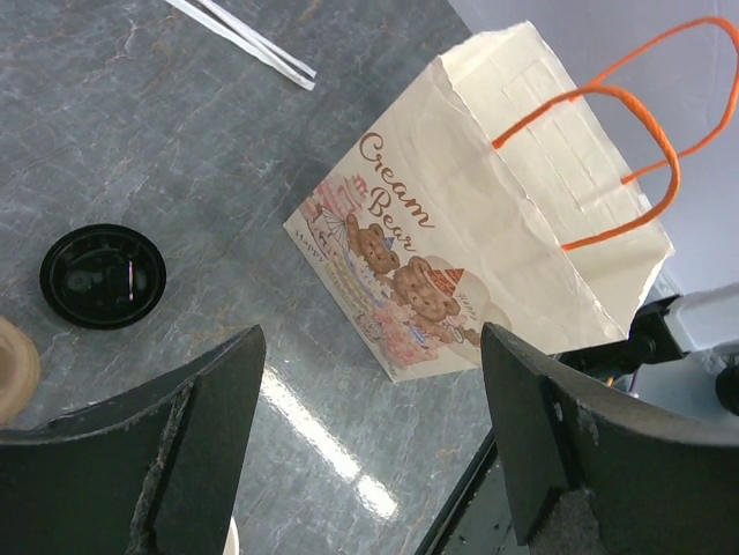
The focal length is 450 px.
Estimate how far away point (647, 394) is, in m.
0.714
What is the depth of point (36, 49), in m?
0.408
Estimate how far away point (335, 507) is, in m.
0.433
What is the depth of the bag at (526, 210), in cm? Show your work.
Physical size ≈ 22.2 cm
Edges: (494, 33), (552, 352)
Size in the image = √((552 − 494)² + (352 − 33)²) = 324 px
Depth = focal length × physical size / size in the image = 450 × 22.2 / 324 = 30.8 cm
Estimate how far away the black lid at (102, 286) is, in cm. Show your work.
Physical size ≈ 8.8 cm
Edges: (102, 224), (102, 328)
Size in the image = 328 − 224 = 104 px
Depth = focal length × physical size / size in the image = 450 × 8.8 / 104 = 38.1 cm
